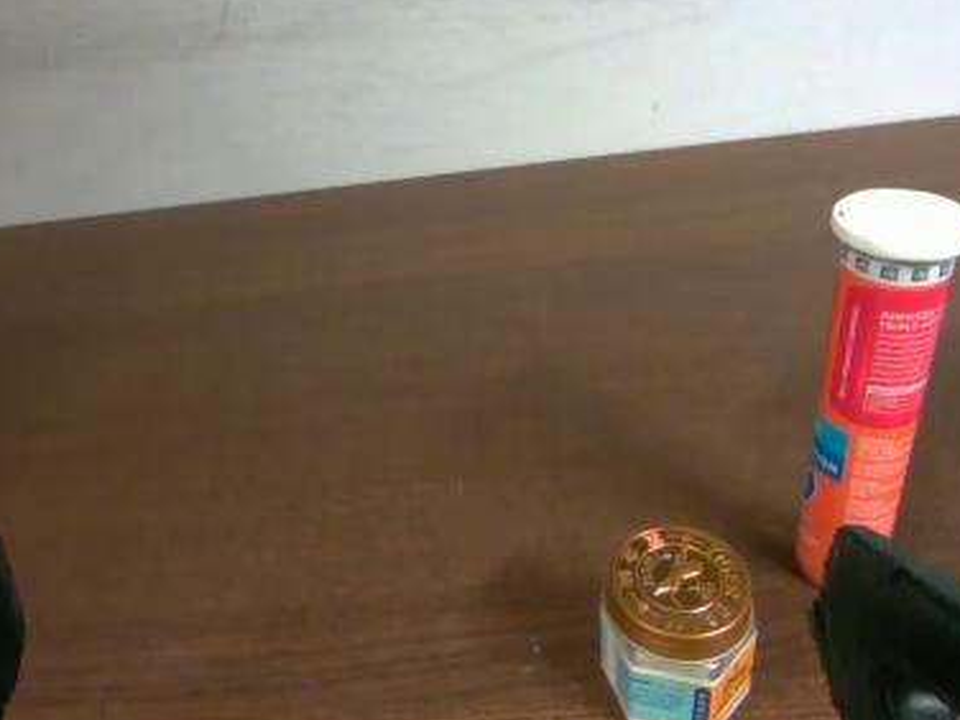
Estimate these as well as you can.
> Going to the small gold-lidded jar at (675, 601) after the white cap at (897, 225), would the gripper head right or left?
Left.
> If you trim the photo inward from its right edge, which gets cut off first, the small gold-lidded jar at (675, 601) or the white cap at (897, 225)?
The white cap.
